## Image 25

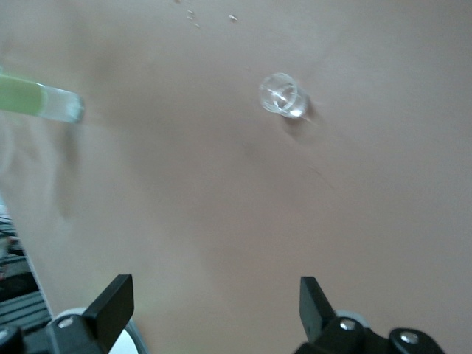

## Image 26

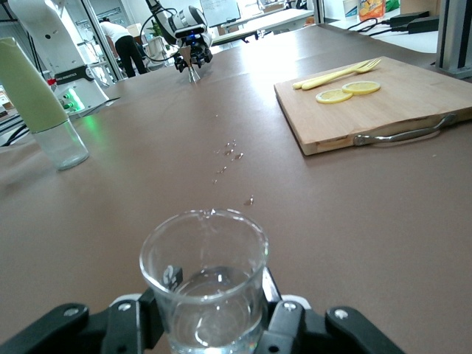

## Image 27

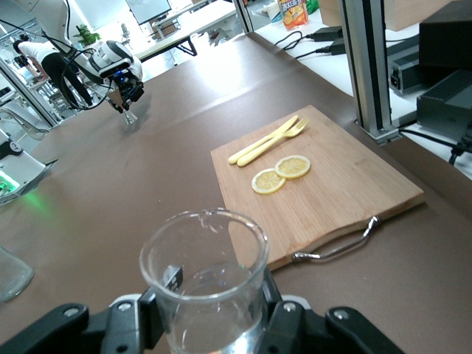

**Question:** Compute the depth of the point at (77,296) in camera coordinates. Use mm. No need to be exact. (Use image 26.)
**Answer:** 255 mm

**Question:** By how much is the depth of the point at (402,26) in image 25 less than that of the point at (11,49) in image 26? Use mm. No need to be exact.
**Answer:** 136 mm

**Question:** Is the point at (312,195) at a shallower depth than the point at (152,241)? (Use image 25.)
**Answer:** Yep

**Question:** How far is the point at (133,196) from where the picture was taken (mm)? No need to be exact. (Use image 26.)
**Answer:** 390 mm

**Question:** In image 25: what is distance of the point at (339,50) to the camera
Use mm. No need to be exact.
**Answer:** 371 mm

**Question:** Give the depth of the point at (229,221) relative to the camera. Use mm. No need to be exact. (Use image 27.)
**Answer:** 148 mm

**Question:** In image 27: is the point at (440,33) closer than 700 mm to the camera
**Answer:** Yep

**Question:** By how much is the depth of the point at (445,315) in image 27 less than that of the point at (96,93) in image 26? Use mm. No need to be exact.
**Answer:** 770 mm

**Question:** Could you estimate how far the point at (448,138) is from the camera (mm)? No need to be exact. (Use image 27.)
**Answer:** 412 mm

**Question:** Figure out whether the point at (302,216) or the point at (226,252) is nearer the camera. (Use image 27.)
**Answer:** The point at (226,252)

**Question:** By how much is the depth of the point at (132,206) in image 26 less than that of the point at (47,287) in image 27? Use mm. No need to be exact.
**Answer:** 140 mm

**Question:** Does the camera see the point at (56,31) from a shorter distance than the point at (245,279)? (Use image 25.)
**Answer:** Nope

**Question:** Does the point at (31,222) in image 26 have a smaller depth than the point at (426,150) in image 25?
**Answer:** Nope

